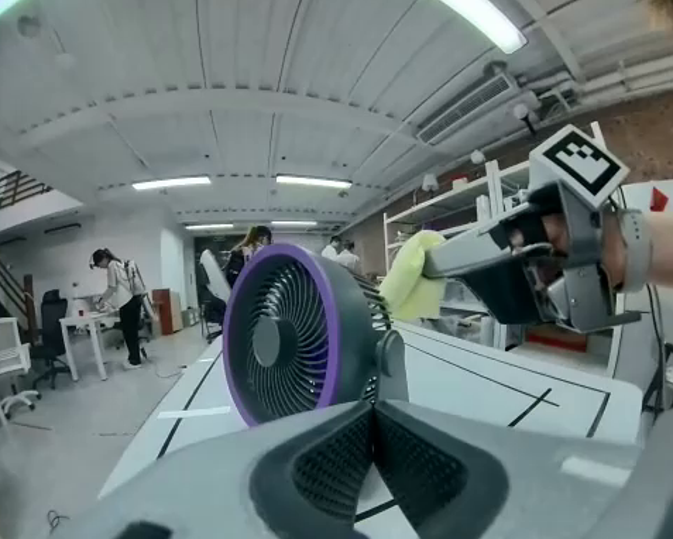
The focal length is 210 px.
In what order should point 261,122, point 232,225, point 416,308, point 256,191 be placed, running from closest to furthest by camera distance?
point 416,308, point 261,122, point 256,191, point 232,225

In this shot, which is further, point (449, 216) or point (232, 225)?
point (232, 225)

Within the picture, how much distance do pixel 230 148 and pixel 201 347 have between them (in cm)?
314.7

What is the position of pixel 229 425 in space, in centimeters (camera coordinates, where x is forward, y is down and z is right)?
(21.4, 18.5, -13.9)

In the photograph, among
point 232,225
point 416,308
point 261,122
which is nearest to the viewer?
point 416,308

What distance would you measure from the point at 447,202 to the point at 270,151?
8.775ft

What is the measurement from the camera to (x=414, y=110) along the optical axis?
84.22 inches

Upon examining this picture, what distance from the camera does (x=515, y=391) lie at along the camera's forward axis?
0.635ft

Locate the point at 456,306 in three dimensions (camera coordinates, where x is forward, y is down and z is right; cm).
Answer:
(208.6, 39.6, 131.3)

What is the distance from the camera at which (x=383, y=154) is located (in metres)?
3.263

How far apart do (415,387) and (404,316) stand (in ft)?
0.493

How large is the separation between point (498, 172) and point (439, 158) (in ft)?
5.902

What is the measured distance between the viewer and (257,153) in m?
3.123

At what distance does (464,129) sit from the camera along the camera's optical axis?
1989 mm

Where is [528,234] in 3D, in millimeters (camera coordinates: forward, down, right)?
(120, -30, 139)

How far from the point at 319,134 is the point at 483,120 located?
206.4cm

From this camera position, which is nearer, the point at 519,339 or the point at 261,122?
the point at 519,339

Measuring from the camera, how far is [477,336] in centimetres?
177.5

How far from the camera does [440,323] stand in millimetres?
2233

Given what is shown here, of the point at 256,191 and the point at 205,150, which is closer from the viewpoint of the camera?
the point at 205,150

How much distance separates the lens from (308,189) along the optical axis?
461.6cm

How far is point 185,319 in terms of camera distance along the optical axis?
196.75 inches

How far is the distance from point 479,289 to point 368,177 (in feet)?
14.267
